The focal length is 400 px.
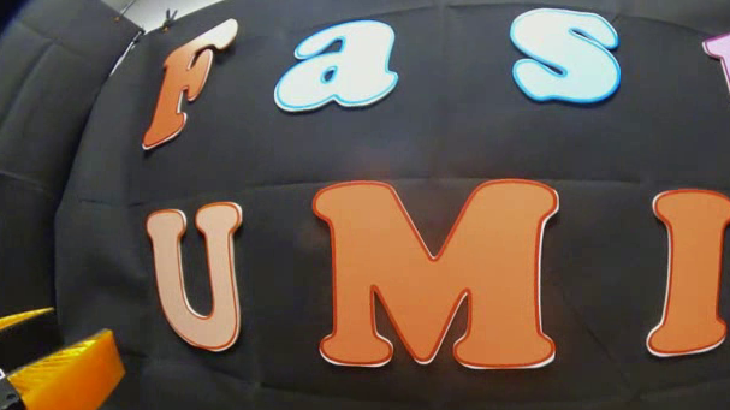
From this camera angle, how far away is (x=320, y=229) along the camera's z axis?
0.624 m

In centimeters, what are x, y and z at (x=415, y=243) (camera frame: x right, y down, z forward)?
(7.3, 6.3, 55.9)

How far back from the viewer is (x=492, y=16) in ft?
2.185

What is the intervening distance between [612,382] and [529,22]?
767 mm

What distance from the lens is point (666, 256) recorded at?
45.0 centimetres

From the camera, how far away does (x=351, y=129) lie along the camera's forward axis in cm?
65.7

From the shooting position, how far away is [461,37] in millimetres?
664

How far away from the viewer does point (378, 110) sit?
0.655 meters

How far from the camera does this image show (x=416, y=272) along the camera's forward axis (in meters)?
0.551

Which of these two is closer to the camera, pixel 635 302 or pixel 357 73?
pixel 635 302

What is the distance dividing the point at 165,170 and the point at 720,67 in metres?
1.182

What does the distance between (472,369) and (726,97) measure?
2.484 feet

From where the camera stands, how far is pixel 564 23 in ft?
2.053

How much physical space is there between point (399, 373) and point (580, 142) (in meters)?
0.502

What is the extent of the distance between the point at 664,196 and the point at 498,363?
0.399 m

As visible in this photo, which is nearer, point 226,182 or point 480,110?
point 480,110

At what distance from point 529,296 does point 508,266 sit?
59mm

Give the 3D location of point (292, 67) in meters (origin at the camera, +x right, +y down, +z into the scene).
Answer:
(-0.166, -0.318, 0.746)

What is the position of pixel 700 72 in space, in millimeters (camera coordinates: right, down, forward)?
(609, -344, 509)

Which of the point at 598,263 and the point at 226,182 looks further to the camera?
the point at 226,182

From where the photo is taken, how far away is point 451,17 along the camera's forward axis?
689 mm
